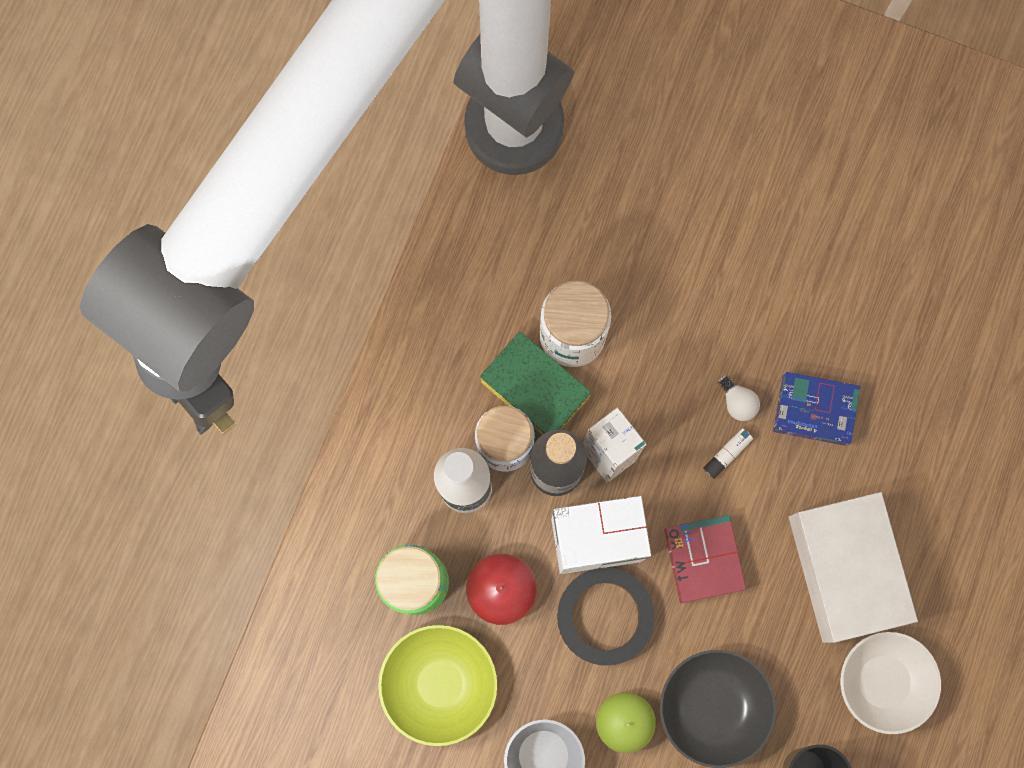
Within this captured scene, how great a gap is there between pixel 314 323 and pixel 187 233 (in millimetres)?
1404

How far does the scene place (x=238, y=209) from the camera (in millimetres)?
1194

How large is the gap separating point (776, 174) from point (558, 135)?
0.870 ft

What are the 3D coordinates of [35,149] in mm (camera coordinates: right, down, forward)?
(-792, -390, 2649)

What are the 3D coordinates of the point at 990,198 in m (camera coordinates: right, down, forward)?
(0.568, -0.220, 1.894)

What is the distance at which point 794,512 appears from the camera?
72.36 inches

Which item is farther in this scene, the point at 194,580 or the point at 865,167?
the point at 194,580

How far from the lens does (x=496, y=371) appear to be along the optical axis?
1825 millimetres

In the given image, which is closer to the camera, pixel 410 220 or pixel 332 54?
pixel 332 54

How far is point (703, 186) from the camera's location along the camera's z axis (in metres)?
1.90

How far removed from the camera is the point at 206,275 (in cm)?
120.1

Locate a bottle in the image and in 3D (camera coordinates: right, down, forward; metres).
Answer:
[557,462], at (0.046, 0.080, 1.624)

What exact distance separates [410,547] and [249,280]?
1040mm

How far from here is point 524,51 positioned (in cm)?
157.3

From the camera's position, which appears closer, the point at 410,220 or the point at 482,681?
the point at 482,681

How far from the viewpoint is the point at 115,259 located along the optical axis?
1.20m

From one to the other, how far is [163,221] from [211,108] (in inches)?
8.16

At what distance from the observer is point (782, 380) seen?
1854 millimetres
